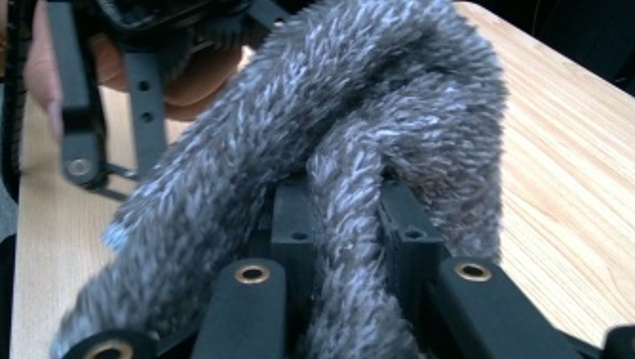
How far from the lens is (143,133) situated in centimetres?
11.8

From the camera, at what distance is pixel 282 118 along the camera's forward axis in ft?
0.275

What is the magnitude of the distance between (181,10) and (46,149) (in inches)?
9.21

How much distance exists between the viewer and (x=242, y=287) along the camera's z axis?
0.215ft

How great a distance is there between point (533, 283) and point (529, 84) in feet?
0.885

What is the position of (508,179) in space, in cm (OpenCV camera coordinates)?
(15.4, 0.0, 33.8)

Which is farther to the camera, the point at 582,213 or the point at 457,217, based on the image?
the point at 582,213

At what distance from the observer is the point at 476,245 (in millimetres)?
105

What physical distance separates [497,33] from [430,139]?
0.527 metres

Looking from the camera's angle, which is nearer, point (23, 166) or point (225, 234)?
point (225, 234)

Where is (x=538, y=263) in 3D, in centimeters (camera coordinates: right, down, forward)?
(14.8, 5.6, 28.0)

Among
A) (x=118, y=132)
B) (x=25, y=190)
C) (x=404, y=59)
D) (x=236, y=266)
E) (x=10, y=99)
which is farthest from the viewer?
(x=118, y=132)

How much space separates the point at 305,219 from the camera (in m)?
0.081

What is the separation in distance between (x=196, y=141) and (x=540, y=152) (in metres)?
0.362

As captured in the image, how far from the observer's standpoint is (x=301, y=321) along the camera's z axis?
76 mm

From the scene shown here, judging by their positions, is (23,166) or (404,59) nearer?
(404,59)

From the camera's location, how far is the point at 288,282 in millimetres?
75

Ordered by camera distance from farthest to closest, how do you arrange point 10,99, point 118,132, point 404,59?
point 118,132 → point 10,99 → point 404,59

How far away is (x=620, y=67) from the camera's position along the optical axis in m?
1.232

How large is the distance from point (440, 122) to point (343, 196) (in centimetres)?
2.9

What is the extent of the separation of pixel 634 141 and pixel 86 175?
0.468 meters

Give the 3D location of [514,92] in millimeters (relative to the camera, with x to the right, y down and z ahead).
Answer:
(206, -92, 439)

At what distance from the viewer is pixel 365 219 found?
85 mm
